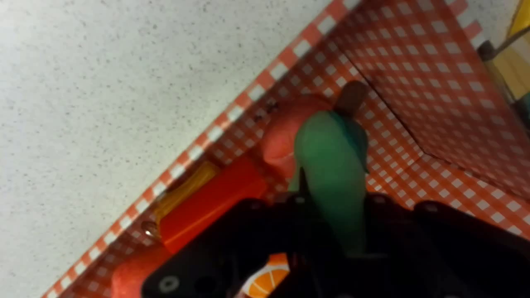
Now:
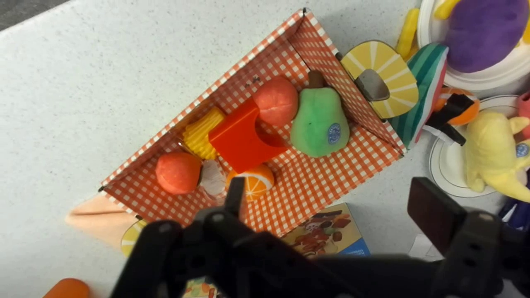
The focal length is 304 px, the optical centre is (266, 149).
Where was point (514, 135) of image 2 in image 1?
out of view
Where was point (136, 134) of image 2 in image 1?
[80, 214]
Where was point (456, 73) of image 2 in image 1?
out of view
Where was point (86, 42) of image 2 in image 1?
out of view
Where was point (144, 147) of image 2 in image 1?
[59, 287]
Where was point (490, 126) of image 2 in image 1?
out of view
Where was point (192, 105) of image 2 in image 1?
[151, 194]
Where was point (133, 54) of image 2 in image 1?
[50, 84]
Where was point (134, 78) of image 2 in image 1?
[60, 125]
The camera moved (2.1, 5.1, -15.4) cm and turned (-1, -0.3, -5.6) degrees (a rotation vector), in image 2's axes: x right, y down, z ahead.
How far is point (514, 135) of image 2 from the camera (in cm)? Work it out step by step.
Same point in image 1: out of view, so can't triangulate
Depth by eye: about 37.2 cm
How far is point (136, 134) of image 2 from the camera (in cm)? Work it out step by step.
Same point in image 1: (80, 214)
Lens distortion: small
Corrected for the turn = (80, 214) rotated by (1, 0.3, 5.6) degrees = (78, 190)
Disparity in x = 78 - 136 = -58 px
Pixels from centre = 78 - 266 = -188 px
Depth = (focal length * move right - pixels from centre * move ahead) / disparity = (304 * 2.1 - (-188) * (-15.4)) / (-58) = (638.4 - 2895.2) / (-58) = -2256.8 / (-58) = 38.9 cm
